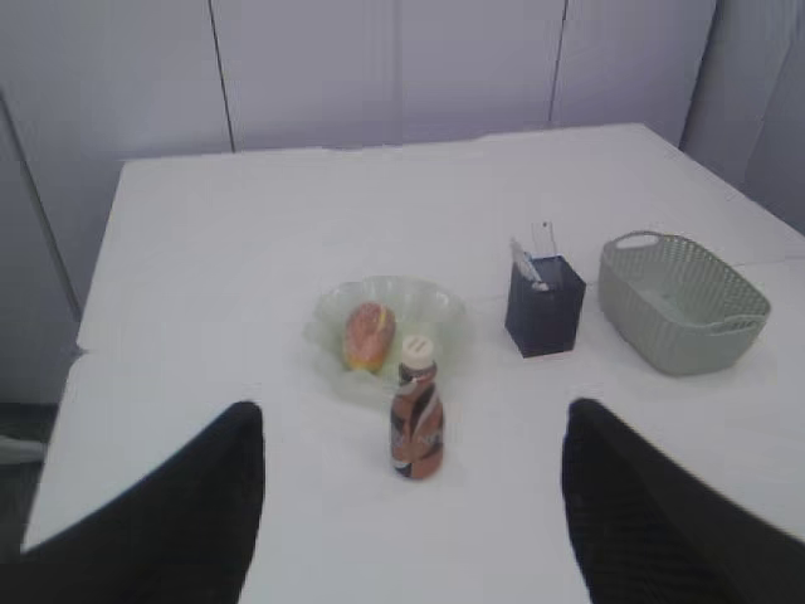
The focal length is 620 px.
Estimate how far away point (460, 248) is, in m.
1.043
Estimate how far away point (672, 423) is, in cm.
73.0
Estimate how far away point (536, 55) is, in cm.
142.3
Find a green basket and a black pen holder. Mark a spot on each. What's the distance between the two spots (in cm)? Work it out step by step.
Green basket: at (683, 307), depth: about 91.2 cm
Black pen holder: at (541, 317), depth: about 78.8 cm
Gap across the image: about 23.5 cm
Depth gap = 91.2 - 78.8 = 12.4 cm
Distance = sqrt(gap across the image^2 + depth gap^2) = sqrt(23.5^2 + 12.4^2) = 26.6 cm
